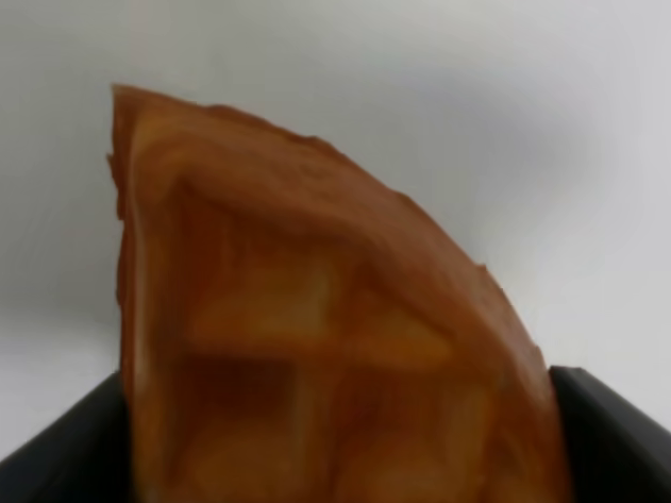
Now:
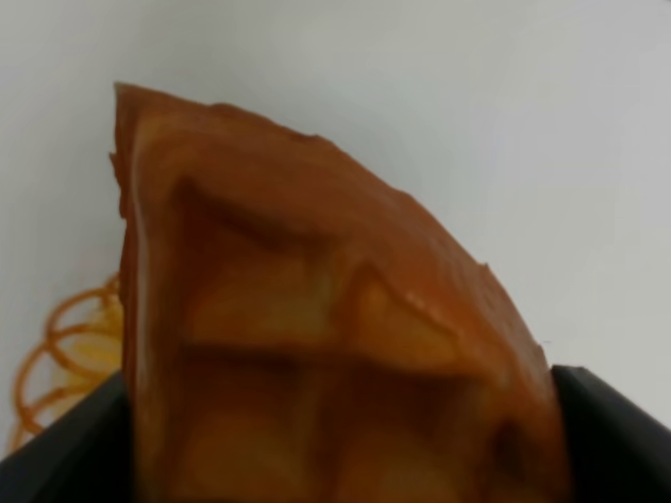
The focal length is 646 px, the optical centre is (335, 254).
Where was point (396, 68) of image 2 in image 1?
out of view
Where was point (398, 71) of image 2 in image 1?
out of view
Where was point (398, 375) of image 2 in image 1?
moved
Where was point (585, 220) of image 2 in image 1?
out of view
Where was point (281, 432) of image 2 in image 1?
moved
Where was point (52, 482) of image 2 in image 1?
on the gripper
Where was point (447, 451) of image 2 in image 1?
moved
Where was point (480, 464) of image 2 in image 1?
moved
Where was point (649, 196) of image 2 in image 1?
out of view
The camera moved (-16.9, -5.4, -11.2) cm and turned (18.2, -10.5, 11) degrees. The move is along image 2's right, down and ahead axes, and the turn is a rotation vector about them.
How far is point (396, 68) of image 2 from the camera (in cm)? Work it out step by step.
Same point in image 1: out of view, so can't triangulate
Estimated depth ≈ 28.8 cm
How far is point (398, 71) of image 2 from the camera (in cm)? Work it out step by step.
Same point in image 1: out of view, so can't triangulate
Estimated depth ≈ 28.7 cm
